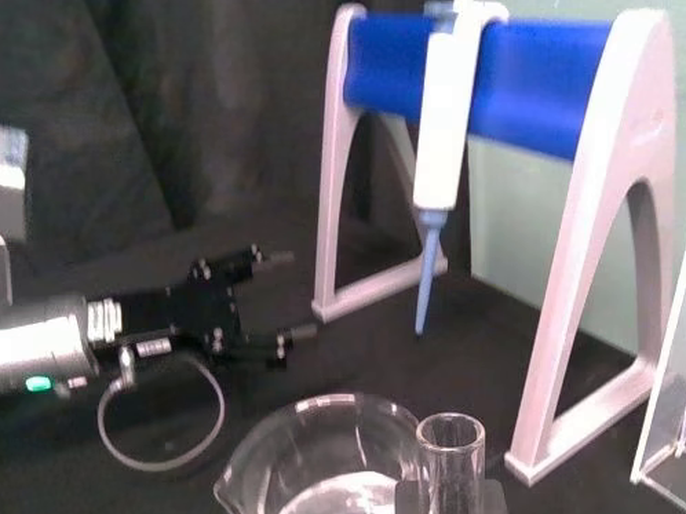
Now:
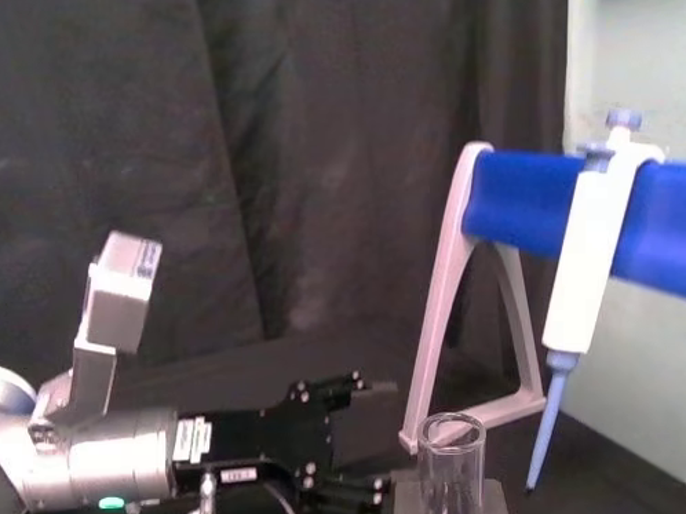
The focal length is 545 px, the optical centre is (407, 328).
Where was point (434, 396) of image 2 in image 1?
[339, 264]
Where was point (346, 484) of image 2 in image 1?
[253, 344]
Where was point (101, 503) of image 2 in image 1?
[28, 385]
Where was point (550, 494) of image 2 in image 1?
[446, 340]
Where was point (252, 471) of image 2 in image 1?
[166, 342]
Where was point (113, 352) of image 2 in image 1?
[1, 241]
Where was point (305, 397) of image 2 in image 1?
[207, 273]
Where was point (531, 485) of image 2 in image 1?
[418, 331]
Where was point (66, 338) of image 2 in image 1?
out of view
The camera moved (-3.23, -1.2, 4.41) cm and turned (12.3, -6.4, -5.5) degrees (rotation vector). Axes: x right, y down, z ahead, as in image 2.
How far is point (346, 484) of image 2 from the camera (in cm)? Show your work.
In image 1: (253, 344)
Lens distortion: small
Corrected for the turn = (253, 344) rotated by (-12.3, 6.4, 5.5) degrees = (307, 449)
Shift in x = 307 - 346 = -39 px
Pixels from centre = 307 - 407 = -100 px
Depth = (focal length · move right - pixels from centre · move ahead) / shift = (545 · (-3.23) - (-100) · 4.41) / (-39) = (-1760.35 - (-441)) / (-39) = -1319.35 / (-39) = 33.8 cm
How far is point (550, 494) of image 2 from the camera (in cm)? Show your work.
In image 1: (446, 340)
Lens distortion: small
Corrected for the turn = (446, 340) rotated by (-12.3, 6.4, 5.5) degrees = (503, 467)
Shift in x = 503 - 550 = -47 px
Pixels from centre = 503 - 407 = 96 px
Depth = (focal length · move right - pixels from centre · move ahead) / shift = (545 · (-3.23) - 96 · 4.41) / (-47) = (-1760.35 - 423.36) / (-47) = -2183.71 / (-47) = 46.5 cm
